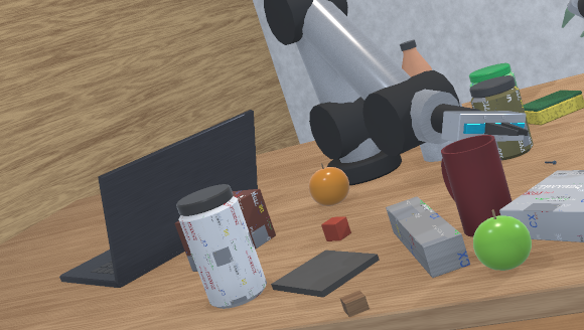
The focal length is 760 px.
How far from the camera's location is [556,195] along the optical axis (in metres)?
0.85

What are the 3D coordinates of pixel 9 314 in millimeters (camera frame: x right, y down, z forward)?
(-459, 243, 1239)

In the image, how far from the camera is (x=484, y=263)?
0.78 m

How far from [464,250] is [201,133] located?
52.6cm

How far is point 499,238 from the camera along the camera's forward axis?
0.76m

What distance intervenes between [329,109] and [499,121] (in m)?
0.35

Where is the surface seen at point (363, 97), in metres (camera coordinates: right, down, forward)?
(0.115, -0.109, 1.209)

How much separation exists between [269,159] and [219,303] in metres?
0.89

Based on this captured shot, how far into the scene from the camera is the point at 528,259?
798 mm

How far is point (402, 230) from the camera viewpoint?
3.056 ft

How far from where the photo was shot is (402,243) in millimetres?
965

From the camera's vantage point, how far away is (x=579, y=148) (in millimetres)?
1110

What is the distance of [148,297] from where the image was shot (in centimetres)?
109.0

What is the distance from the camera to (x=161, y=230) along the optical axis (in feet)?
3.96

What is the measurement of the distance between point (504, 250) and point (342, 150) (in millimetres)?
573

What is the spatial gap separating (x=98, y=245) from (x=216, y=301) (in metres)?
0.64

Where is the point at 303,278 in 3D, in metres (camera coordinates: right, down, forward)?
(0.014, 0.140, 0.937)
